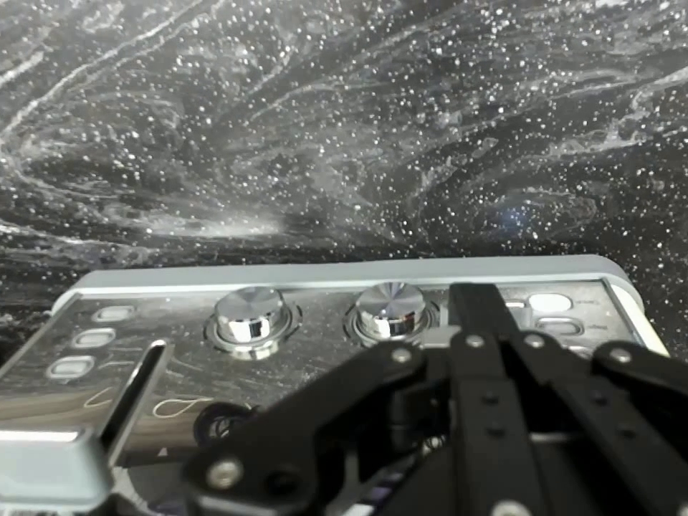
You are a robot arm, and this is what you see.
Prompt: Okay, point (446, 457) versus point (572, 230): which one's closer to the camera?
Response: point (446, 457)

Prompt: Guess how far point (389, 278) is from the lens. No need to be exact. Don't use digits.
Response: two hundred thirty-one millimetres

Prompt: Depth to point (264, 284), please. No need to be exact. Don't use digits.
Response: two hundred thirty-eight millimetres

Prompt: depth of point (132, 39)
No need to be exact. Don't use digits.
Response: two hundred twenty-two millimetres

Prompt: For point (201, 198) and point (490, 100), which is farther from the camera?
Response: point (201, 198)

